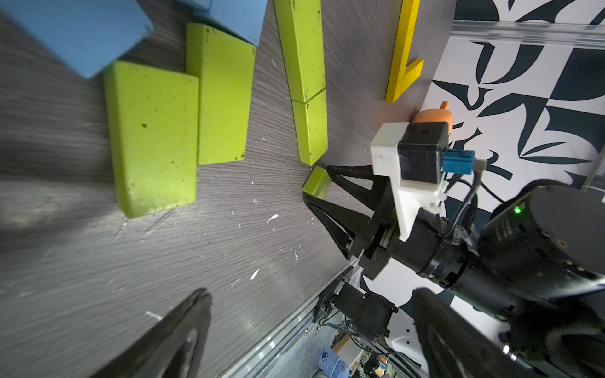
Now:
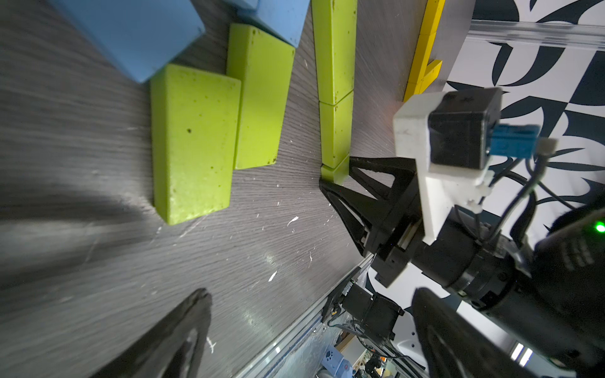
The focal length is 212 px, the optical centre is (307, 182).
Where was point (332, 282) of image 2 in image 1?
[323, 281]
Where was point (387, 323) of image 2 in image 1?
[380, 319]
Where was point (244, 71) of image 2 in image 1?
[200, 69]
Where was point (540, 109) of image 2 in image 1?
[522, 105]
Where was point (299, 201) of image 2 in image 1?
[278, 198]
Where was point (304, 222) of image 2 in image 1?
[285, 220]
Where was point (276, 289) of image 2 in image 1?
[260, 287]
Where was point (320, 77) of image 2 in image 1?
[289, 76]
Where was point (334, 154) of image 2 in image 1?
[310, 151]
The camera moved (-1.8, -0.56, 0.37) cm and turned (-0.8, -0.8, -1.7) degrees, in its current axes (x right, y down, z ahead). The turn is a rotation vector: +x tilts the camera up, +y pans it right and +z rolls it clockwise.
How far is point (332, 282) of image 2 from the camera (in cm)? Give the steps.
Same point in image 1: (323, 281)
Lens distortion: small
With the camera's turn undone = (323, 281) rotated by (0.8, 0.8, 1.7) degrees = (323, 278)
Shift in x = 323 - 332 = -9 px, too small to triangulate
Depth ≈ 43.3 cm
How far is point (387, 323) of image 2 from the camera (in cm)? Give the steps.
Same point in image 1: (380, 319)
Lens distortion: small, but non-square pixels can throw off triangulation
Depth ≈ 44.6 cm
